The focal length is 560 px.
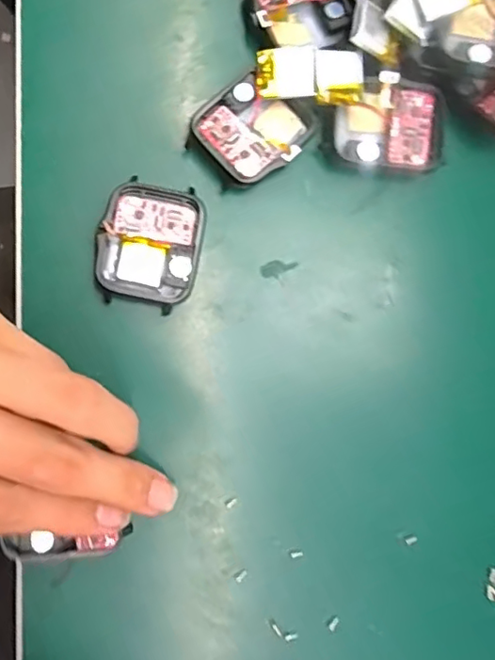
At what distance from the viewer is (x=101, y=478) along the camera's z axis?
0.604 ft

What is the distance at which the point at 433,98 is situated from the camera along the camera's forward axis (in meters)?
0.228

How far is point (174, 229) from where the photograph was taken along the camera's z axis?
21.1 centimetres

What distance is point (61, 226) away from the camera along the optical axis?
28.4 centimetres

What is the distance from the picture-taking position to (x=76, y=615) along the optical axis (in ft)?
0.760

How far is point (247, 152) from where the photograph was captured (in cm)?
21.6

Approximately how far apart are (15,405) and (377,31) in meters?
0.186

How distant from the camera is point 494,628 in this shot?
0.783 ft

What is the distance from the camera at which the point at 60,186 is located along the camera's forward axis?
279mm

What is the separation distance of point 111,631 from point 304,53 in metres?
0.232

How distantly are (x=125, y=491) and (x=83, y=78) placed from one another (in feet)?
0.629

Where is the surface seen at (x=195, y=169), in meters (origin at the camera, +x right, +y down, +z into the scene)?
(-0.023, -0.068, 0.224)

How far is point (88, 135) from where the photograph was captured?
0.270 meters

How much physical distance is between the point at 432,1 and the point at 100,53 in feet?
0.478

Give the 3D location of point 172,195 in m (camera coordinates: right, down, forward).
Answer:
(-0.030, -0.053, 0.209)

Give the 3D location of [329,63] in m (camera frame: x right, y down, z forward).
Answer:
(0.030, -0.103, 0.211)
